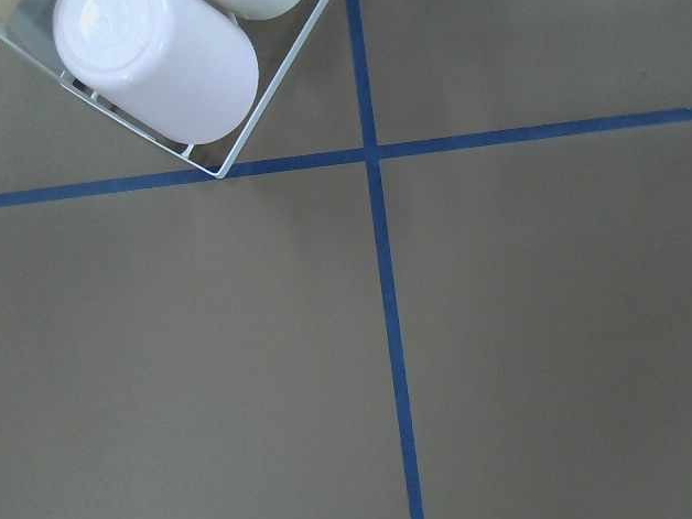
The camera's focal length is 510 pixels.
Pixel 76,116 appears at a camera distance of 384 millimetres.
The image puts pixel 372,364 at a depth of 379 millimetres.
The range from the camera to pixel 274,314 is 380 millimetres.
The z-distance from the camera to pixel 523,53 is 381 millimetres.
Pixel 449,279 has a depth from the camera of 379 millimetres.
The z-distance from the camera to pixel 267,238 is 381 millimetres.
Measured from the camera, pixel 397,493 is 377 millimetres away.
